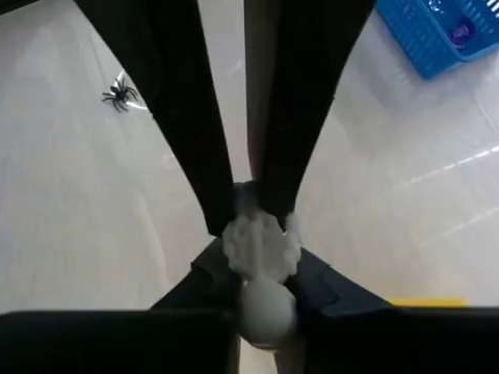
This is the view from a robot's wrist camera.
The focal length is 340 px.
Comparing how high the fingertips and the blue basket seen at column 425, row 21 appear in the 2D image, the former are lower.
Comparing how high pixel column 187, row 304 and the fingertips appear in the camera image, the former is lower.
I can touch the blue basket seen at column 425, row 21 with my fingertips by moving 14.5cm to the right, 8.4cm up and 19.2cm forward.
